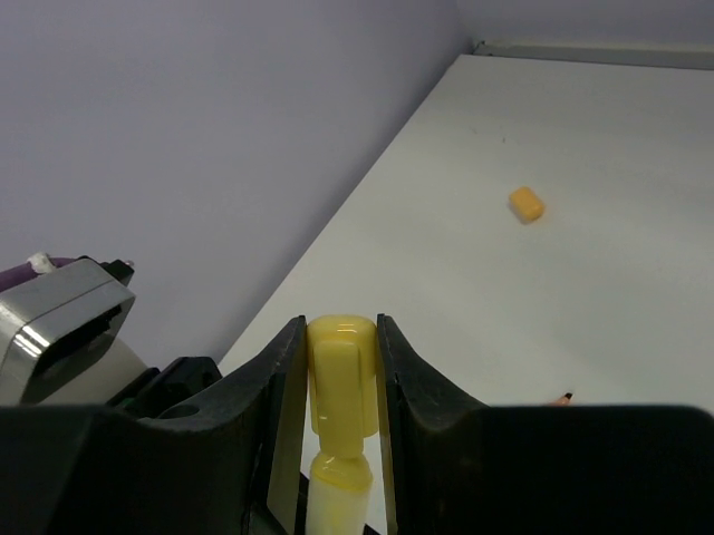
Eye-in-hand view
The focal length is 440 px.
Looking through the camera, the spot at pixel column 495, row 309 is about 45.1 cm away.
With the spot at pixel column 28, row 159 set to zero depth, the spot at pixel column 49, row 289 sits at -30.3 cm.
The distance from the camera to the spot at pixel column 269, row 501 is 7.9 cm.
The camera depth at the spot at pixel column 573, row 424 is 3.3 cm.
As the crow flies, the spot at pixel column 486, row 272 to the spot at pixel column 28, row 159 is 49.1 cm.
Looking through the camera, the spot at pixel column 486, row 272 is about 47.7 cm away.
